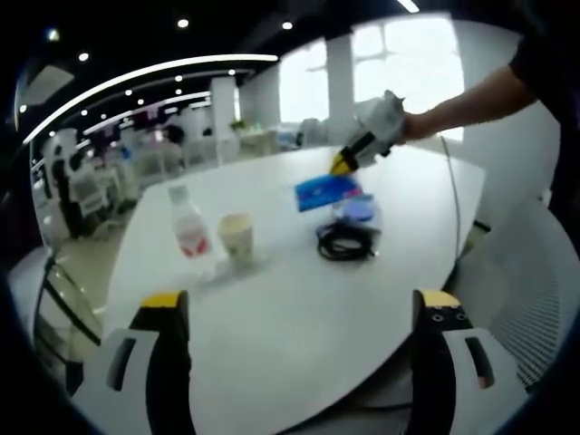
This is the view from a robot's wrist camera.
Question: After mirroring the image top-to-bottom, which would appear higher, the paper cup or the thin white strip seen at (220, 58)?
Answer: The paper cup

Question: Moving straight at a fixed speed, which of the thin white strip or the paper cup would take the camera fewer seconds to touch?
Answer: The paper cup

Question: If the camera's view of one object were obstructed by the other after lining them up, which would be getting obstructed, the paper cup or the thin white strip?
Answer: The thin white strip

